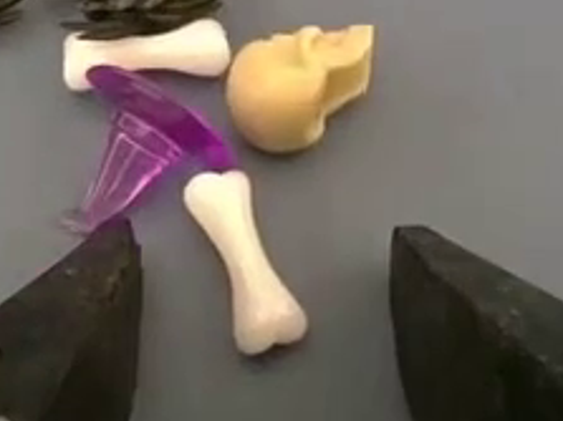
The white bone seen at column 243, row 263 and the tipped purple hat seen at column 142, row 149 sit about 2 cm from each other.
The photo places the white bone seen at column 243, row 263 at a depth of 11 cm.
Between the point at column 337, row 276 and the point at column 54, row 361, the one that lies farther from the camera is the point at column 337, row 276.
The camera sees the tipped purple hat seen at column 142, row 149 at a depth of 12 cm.
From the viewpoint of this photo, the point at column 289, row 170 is 12 cm away.
